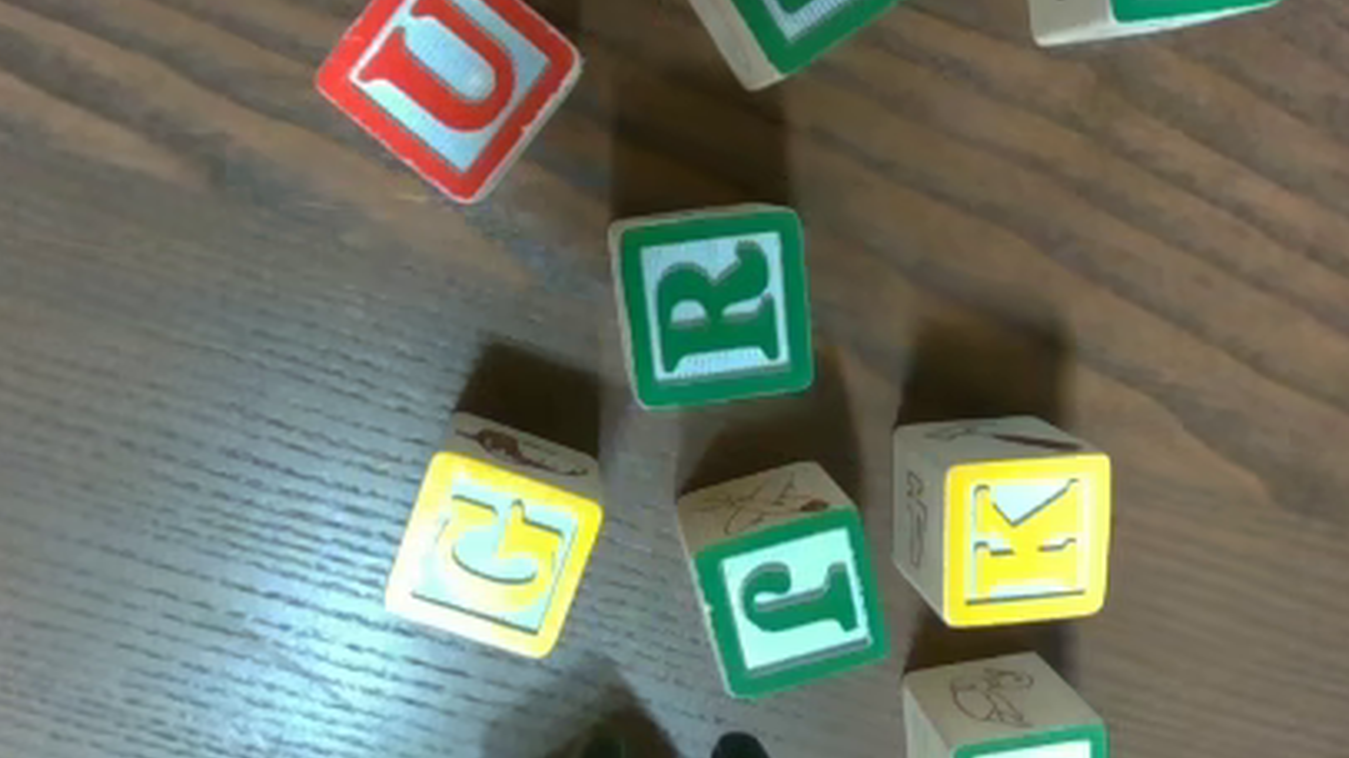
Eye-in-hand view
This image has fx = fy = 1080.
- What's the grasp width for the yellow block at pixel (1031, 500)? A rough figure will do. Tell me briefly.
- About 1 inch across.
